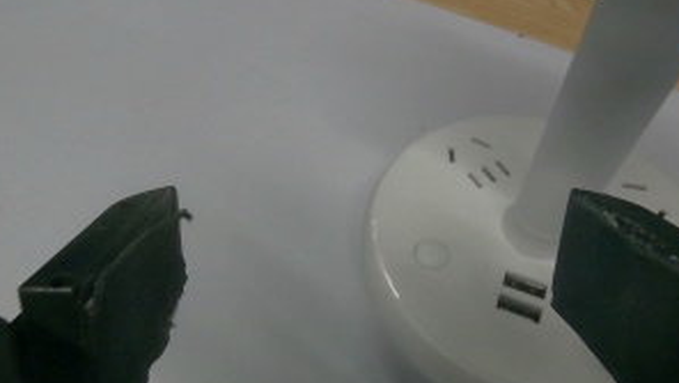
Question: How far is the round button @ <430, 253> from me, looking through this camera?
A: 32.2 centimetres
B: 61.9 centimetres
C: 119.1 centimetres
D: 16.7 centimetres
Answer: D

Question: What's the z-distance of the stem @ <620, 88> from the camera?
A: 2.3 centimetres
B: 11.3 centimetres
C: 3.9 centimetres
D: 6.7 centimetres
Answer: B

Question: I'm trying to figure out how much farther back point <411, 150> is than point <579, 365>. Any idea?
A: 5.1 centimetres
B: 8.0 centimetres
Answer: A

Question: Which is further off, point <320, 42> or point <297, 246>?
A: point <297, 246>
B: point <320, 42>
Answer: B

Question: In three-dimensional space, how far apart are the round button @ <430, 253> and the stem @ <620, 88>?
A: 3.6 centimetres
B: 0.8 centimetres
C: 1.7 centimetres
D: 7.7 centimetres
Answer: D

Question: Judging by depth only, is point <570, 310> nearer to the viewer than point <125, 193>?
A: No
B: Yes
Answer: B

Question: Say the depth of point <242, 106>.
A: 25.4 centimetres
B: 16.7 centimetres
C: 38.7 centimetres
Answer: A

